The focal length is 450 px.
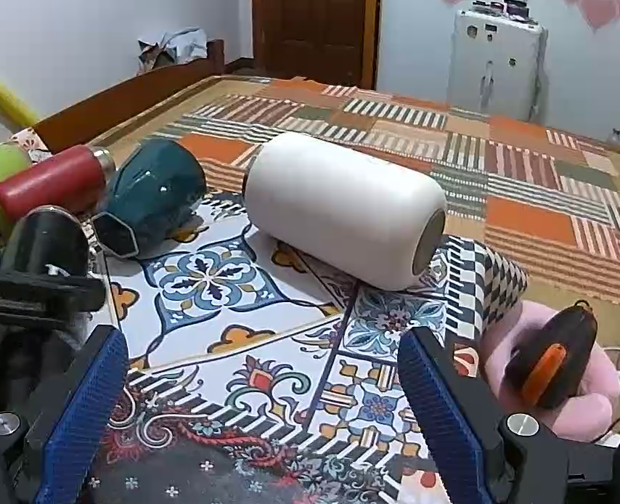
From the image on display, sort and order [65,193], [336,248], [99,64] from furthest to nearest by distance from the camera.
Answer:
[99,64] → [65,193] → [336,248]

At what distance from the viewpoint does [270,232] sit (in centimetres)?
34.4

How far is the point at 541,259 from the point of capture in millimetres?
676

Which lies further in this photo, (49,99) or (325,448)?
(49,99)

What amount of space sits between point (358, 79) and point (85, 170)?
2.60 metres

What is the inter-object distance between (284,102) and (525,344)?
3.320ft

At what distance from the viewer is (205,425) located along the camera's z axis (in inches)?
8.70

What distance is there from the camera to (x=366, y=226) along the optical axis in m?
0.28

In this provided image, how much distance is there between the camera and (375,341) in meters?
0.28

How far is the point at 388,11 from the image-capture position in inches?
75.45

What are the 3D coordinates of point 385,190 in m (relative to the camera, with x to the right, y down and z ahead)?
(0.048, -0.038, 0.279)

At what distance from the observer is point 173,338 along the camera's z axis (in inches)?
10.59

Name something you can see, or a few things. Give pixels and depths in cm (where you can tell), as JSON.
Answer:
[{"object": "patchwork mat", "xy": [528, 192], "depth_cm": 86.3}, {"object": "white cup", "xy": [346, 213], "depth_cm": 28.6}, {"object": "black flask", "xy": [49, 242]}]

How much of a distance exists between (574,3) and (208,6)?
202.4 cm

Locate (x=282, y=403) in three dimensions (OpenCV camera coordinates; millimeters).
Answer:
(-14, 84, 238)

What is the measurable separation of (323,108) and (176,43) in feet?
3.51

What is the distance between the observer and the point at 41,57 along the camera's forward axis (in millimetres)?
1343

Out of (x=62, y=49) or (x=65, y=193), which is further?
(x=62, y=49)
